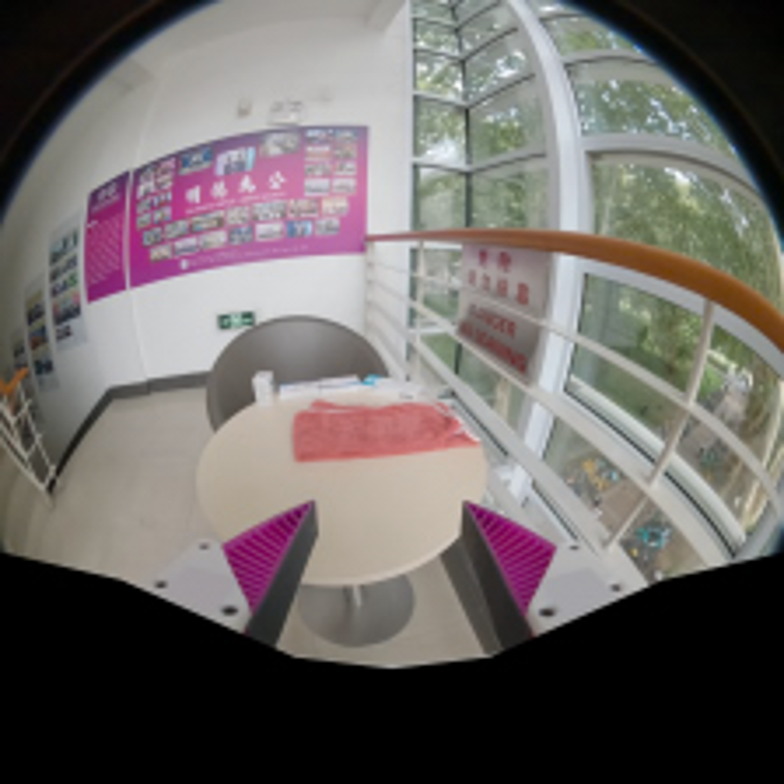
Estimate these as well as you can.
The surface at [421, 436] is 17 millimeters above the table.
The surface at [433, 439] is 18 millimeters above the table.
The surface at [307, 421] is 23 millimeters above the table.
